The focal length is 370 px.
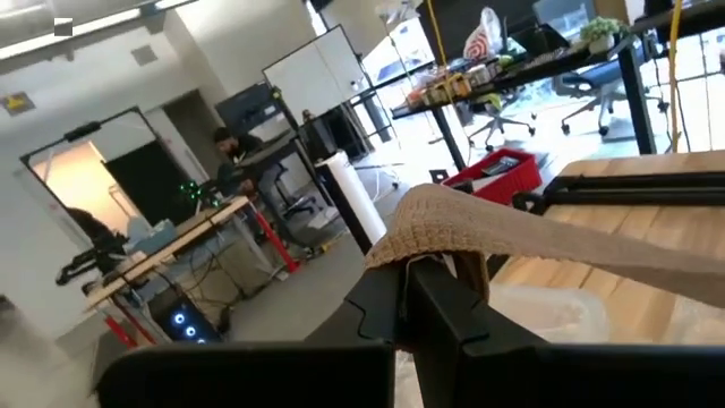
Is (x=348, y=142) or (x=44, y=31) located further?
(x=348, y=142)

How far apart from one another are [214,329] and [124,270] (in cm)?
79.3

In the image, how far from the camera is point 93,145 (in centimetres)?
341.7

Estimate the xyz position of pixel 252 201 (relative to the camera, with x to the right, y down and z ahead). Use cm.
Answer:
(-103.1, -5.9, 331.3)

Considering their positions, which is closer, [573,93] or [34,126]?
[573,93]

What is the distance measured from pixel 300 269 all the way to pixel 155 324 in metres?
1.207

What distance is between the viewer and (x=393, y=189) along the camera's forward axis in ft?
12.833

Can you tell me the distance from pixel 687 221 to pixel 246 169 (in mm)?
3121

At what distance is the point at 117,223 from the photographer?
3.541 metres

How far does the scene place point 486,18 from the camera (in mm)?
3057

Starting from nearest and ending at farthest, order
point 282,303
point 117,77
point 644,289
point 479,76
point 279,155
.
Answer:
point 644,289 → point 479,76 → point 282,303 → point 279,155 → point 117,77

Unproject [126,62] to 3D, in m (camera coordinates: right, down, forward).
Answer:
(-2.724, -1.646, 4.115)

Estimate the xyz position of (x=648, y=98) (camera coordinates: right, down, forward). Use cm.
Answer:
(159.6, -61.9, 204.3)

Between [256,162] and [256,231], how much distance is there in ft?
2.412

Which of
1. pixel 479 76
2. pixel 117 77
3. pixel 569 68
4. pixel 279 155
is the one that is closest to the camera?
pixel 569 68

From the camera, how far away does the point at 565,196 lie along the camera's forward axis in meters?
0.752

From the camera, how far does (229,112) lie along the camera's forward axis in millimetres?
3182

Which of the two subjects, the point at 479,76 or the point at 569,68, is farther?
the point at 479,76

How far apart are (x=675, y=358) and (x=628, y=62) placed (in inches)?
96.57

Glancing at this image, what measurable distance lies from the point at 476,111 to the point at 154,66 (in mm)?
3690

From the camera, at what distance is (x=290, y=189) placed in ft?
14.080

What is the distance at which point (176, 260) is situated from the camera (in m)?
3.075

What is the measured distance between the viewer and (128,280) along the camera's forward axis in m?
2.559
